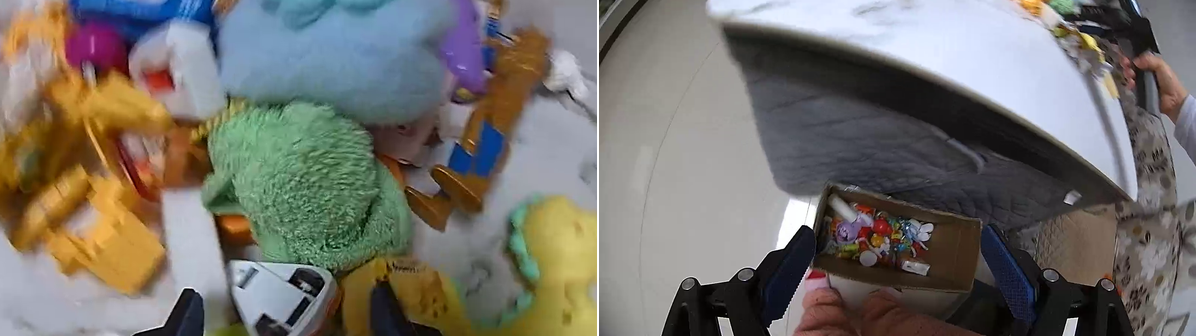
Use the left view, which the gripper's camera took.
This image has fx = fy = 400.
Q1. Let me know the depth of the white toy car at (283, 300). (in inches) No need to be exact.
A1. 5 inches

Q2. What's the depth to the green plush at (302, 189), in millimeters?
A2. 119 millimeters

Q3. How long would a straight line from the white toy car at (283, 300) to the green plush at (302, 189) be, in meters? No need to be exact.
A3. 0.04 meters

